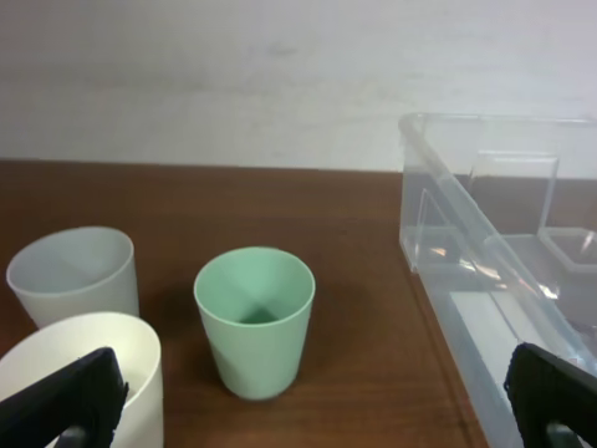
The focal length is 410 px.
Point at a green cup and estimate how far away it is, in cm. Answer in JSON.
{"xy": [256, 281], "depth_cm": 30.2}
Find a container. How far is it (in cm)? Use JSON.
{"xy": [560, 207], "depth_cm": 46.1}
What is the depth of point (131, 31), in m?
0.53
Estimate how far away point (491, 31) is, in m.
0.54
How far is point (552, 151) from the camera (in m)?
0.42
